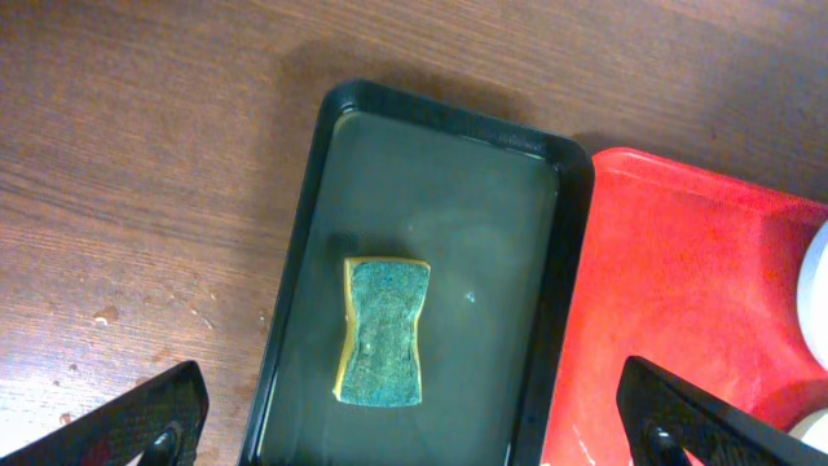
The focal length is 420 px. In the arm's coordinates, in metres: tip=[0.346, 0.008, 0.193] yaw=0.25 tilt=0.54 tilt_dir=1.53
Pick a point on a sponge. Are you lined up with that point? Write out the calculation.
Sponge: pixel (386, 280)
Where the gripper would land: (365, 303)
Error right in the picture ≈ 0.013 m
Error up in the picture ≈ 0.014 m
Picture right, in the arm's axes = (cos(yaw), sin(yaw)) = (cos(0.25), sin(0.25)) = (0.969, 0.247)
Picture up, in the arm's axes = (-sin(yaw), cos(yaw)) = (-0.247, 0.969)
Move = error right × picture right + error up × picture up = 0.013 × (0.969, 0.247) + 0.014 × (-0.247, 0.969) = (0.009, 0.017) m
Goal = tip + move = (0.346, 0.008) + (0.009, 0.017) = (0.355, 0.025) m
Distance to move = √(0.009² + 0.017²) = 0.019 m
Lined up (within 0.02 m)? 0.019 < 0.02, so yes
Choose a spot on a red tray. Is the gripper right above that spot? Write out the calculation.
Red tray: pixel (696, 240)
Where the gripper would land: (365, 303)
Error right in the picture ≈ 0.273 m
Error up in the picture ≈ 0.048 m
Picture right, in the arm's axes = (cos(yaw), sin(yaw)) = (cos(0.25), sin(0.25)) = (0.969, 0.247)
Picture up, in the arm's axes = (-sin(yaw), cos(yaw)) = (-0.247, 0.969)
Move = error right × picture right + error up × picture up = 0.273 × (0.969, 0.247) + 0.048 × (-0.247, 0.969) = (0.253, 0.114) m
Goal = tip + move = (0.346, 0.008) + (0.253, 0.114) = (0.599, 0.122) m
Distance to move = √(0.253² + 0.114²) = 0.277 m
Lined up (within 0.02 m)? 0.277 ≥ 0.02, so no
